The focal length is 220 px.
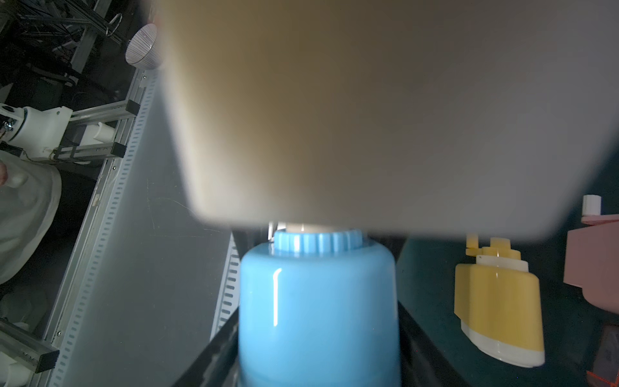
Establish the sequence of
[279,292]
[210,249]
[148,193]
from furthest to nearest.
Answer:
[148,193]
[210,249]
[279,292]

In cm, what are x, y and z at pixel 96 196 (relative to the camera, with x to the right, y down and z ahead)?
(-54.6, 1.8, 53.9)

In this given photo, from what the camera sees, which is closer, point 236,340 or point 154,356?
point 236,340

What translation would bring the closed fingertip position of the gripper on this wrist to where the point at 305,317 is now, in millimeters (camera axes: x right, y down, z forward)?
(-3, -18, -36)

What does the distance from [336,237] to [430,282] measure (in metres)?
0.244

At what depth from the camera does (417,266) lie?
264 millimetres

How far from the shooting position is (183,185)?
0.439 metres

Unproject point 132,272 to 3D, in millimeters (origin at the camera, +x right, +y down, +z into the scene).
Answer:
(-362, 153, 427)

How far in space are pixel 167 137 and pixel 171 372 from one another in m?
0.428

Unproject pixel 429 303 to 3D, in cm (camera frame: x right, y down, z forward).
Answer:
(13.0, 12.4, 25.0)

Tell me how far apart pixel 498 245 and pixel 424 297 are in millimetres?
102

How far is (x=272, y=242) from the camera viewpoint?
77mm

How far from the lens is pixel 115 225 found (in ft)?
1.582

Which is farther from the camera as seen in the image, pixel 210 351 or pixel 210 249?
pixel 210 249

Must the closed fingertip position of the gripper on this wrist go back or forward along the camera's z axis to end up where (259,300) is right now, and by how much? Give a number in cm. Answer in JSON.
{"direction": "back", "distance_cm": 3.2}

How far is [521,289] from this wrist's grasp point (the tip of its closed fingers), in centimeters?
17.5

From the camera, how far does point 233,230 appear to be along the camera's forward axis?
3.27 inches

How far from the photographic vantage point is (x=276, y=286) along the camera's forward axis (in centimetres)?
6.1

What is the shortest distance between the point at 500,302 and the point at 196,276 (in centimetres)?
40.6

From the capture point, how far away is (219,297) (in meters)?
0.345

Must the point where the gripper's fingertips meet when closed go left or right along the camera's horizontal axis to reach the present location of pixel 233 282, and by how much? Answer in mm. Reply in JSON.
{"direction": "left", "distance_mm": 131}

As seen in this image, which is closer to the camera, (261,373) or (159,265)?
(261,373)

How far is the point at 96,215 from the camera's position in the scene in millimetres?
517

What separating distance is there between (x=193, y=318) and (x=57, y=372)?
1.116ft

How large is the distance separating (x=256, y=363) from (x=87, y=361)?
0.589 meters

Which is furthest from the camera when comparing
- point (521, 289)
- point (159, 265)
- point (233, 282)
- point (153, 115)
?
point (153, 115)

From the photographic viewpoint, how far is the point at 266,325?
6.2 centimetres
